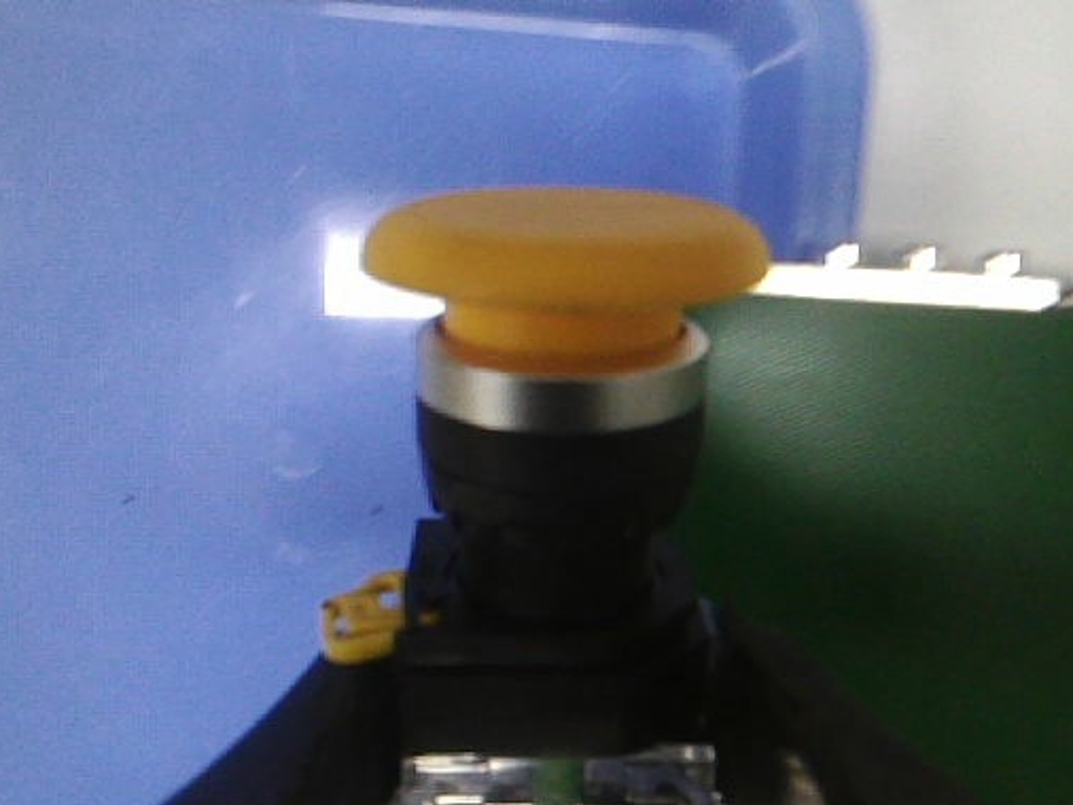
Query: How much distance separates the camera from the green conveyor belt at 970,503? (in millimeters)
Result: It's roughly 198 millimeters from the lens.
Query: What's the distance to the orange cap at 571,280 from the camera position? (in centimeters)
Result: 9.6 centimeters.
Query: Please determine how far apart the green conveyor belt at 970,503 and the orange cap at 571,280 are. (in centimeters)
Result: approx 13.0 centimeters
